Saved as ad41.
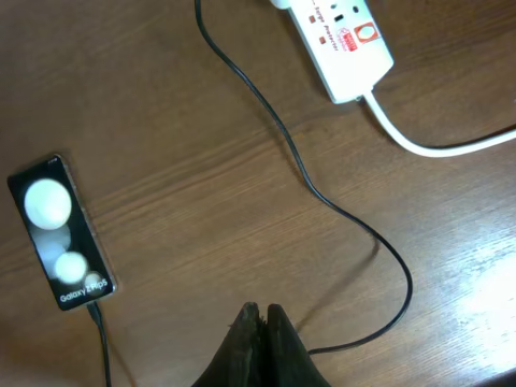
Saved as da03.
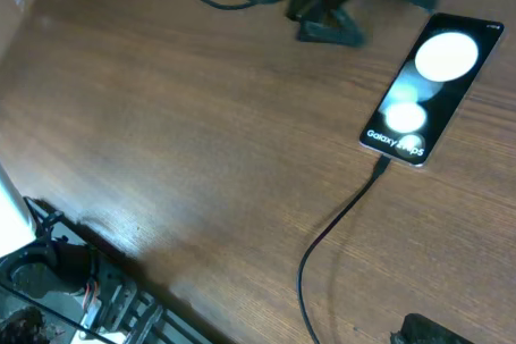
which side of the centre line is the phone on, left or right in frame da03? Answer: Right
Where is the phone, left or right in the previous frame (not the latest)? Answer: Left
